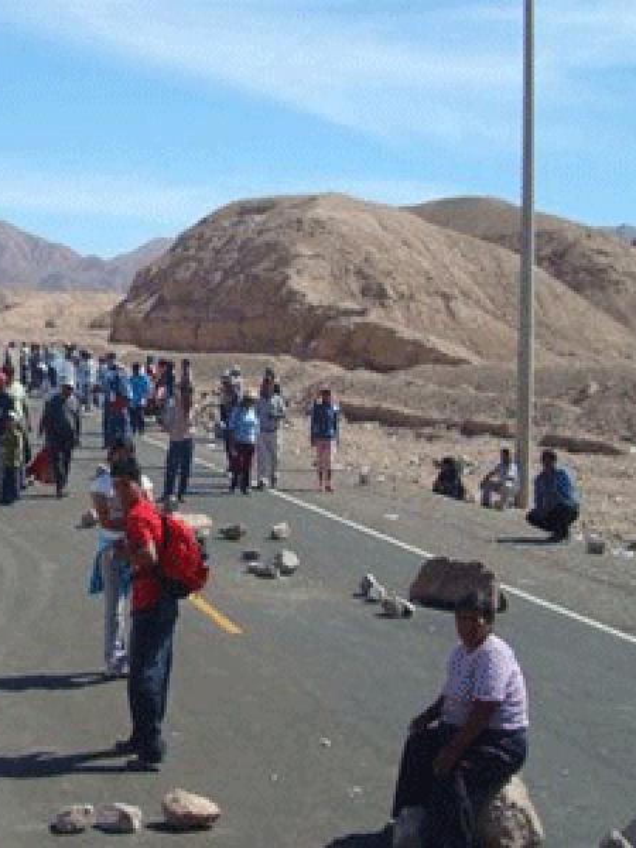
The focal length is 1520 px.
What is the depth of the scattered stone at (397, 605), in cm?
1388.3
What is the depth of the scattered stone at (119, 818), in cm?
789.5
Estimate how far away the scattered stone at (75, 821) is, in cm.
786.7
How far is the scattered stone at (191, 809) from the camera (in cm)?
793.0
